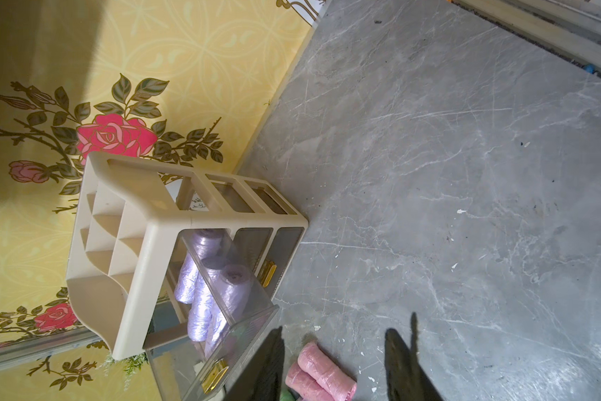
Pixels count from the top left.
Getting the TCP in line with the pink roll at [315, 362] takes 1.0 inches to the left and 12.3 inches down.
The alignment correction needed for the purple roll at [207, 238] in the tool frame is 6.2 inches to the left and 3.2 inches down.
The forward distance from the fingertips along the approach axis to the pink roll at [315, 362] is 7.4 inches.
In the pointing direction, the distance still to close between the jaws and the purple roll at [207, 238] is 7.6 inches.
